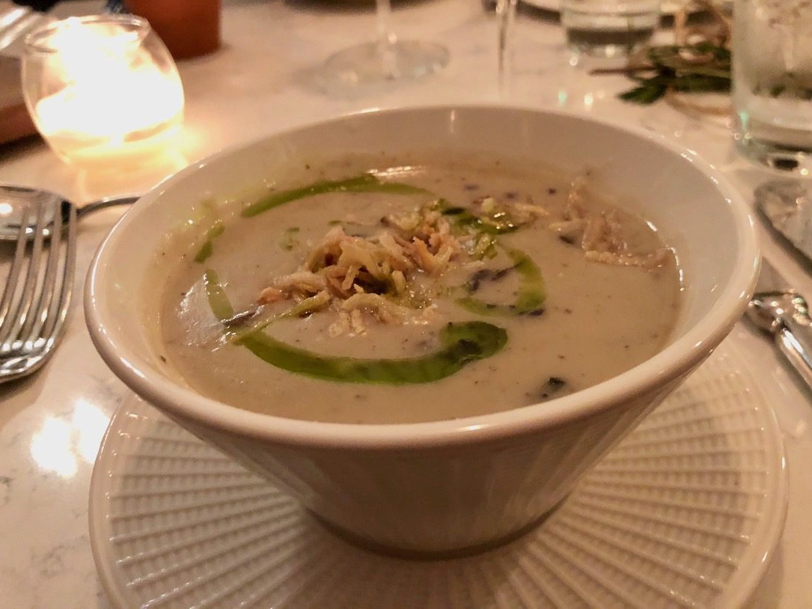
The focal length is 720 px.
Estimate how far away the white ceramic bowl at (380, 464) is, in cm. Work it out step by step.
Opposite edges: (84, 296), (753, 296)
True span ≈ 11.8 cm
Span in the image = 753 - 84 = 669 px
Depth = focal length × true span / span in the image = 720 × 11.8 / 669 = 12.7 cm
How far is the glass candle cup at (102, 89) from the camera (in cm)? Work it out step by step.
Opposite edges: (22, 89), (184, 89)
True span ≈ 7.9 cm
Span in the image = 184 - 22 = 162 px
Depth = focal length × true span / span in the image = 720 × 7.9 / 162 = 35.1 cm
